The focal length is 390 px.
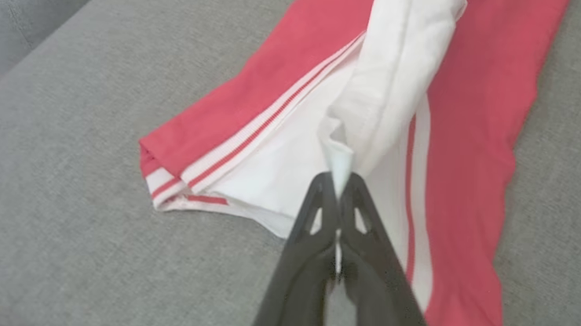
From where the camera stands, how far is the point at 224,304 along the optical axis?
185mm

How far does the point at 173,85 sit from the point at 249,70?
0.053 m

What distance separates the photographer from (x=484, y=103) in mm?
198

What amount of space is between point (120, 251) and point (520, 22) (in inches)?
10.29

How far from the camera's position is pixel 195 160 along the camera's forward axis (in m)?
0.205

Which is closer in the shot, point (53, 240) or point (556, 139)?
point (556, 139)

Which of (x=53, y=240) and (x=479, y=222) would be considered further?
(x=53, y=240)

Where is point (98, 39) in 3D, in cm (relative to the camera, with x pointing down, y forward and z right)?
(-8.9, 28.8, -13.7)

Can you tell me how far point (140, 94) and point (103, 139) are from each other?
35 mm

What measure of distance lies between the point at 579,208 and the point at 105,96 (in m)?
0.282

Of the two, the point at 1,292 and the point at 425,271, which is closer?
the point at 425,271

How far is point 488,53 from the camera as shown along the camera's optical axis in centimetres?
21.0

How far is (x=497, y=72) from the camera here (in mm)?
205

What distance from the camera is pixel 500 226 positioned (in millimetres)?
174

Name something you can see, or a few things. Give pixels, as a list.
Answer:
- garment (460, 50)

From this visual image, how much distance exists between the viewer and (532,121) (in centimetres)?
19.9

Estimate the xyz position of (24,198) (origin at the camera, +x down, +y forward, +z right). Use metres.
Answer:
(0.020, 0.232, -0.150)

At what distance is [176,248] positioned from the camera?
200mm
